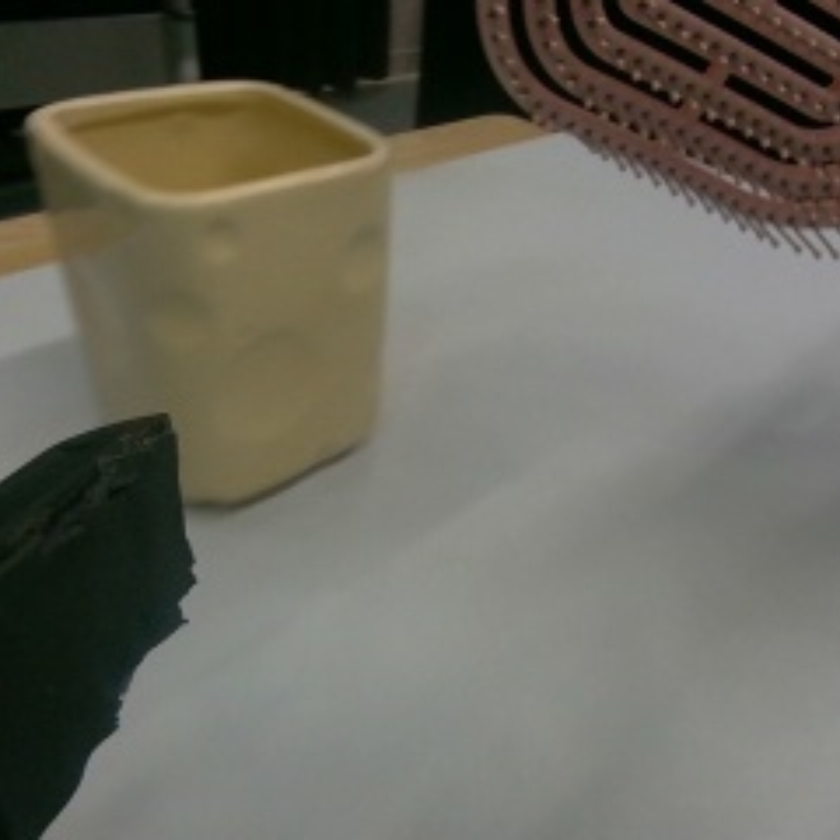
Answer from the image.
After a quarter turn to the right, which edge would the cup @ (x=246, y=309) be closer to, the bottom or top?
top

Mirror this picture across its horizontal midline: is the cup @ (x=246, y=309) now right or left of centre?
left

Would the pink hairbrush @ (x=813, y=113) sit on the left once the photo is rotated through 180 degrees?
yes

